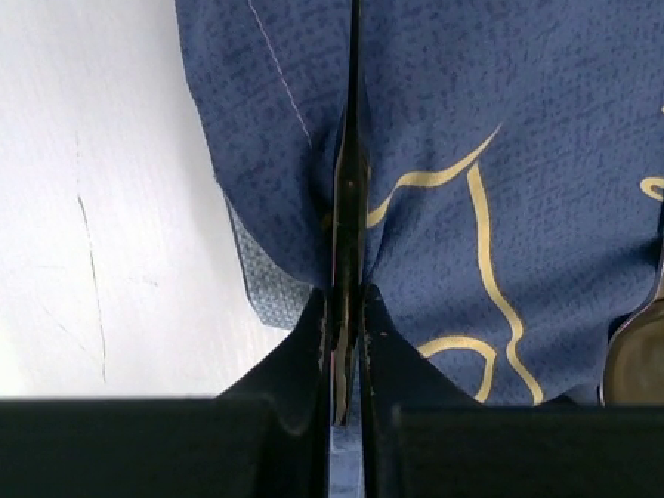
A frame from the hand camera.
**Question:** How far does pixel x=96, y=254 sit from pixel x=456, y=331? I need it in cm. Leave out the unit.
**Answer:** 14.1

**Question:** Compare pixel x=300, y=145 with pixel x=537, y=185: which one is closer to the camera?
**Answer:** pixel x=300, y=145

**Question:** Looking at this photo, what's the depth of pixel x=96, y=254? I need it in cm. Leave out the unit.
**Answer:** 22.8

